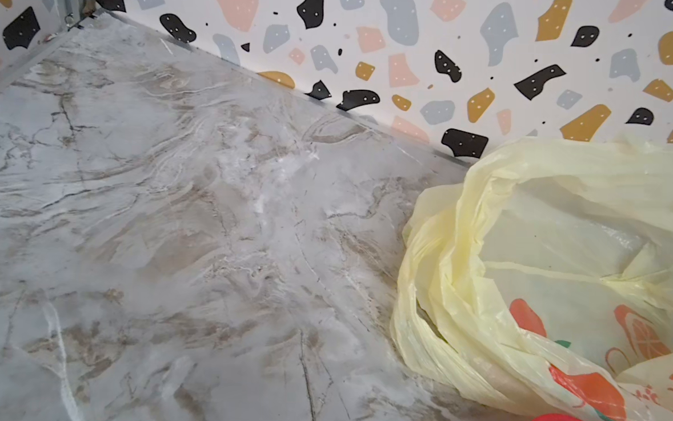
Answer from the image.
From the viewpoint, the spot at column 258, row 163 is farther than the spot at column 72, row 379 by approximately 17.1 cm.
Measured point to point, the spot at column 661, row 406 and the spot at column 72, row 379 are 40.0 cm apart.
Comparing the spot at column 628, row 360 with the spot at column 88, row 373, the nearer to the camera is the spot at column 88, row 373.
Along the camera's viewing axis, the spot at column 445, row 110 is 51.7 cm out.
The spot at column 661, row 406 appears at a camera distance of 30.7 cm.
